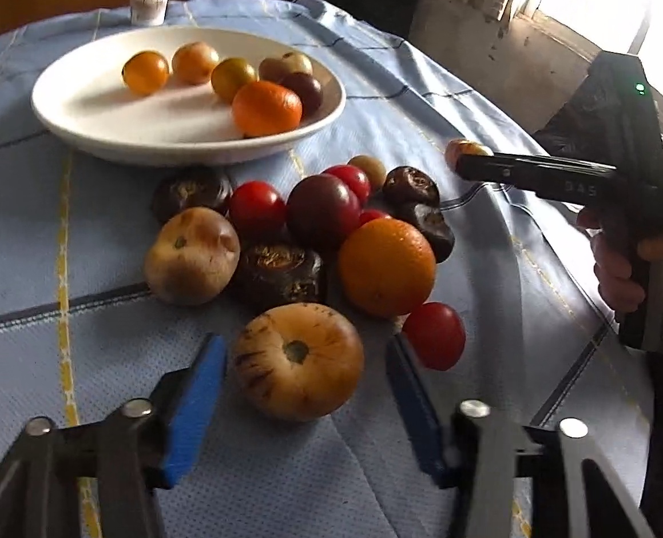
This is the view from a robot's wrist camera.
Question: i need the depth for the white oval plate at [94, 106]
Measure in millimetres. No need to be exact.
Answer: 212

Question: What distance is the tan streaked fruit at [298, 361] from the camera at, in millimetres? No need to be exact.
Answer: 119

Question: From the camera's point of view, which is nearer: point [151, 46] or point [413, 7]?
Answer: point [151, 46]

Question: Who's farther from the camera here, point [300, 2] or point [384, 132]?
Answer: point [300, 2]

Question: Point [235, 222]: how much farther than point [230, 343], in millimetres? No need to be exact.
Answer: 24

